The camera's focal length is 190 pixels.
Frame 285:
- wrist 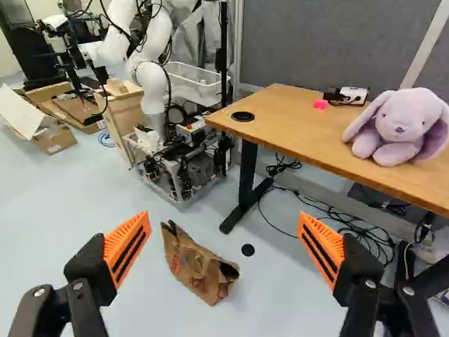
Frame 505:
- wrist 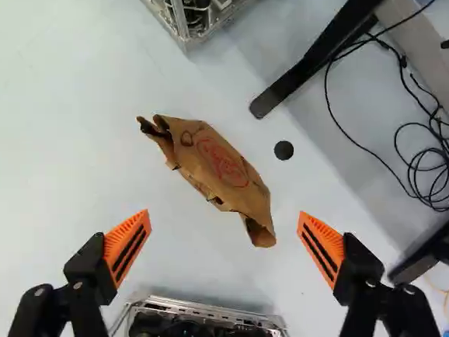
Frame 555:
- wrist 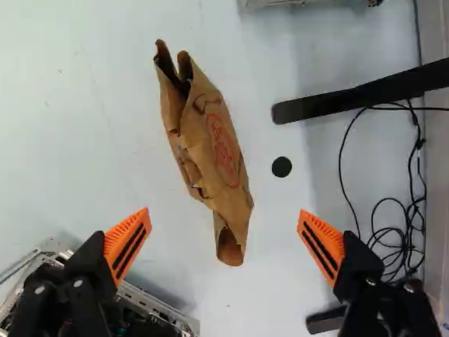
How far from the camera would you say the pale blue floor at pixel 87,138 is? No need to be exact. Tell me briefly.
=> Maybe 53 cm.
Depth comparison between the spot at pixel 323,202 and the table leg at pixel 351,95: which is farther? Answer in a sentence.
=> That's the spot at pixel 323,202.
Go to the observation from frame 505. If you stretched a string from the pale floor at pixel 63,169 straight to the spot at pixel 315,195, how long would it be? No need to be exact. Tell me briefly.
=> roughly 92 cm
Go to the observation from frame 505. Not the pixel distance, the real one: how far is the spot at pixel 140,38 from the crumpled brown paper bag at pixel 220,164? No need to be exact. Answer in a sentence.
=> It comes to 56 cm.
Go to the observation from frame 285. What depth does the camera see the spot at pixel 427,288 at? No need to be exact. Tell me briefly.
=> Approximately 66 cm.
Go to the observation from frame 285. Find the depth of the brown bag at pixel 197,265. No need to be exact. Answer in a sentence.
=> The brown bag at pixel 197,265 sits about 74 cm away.
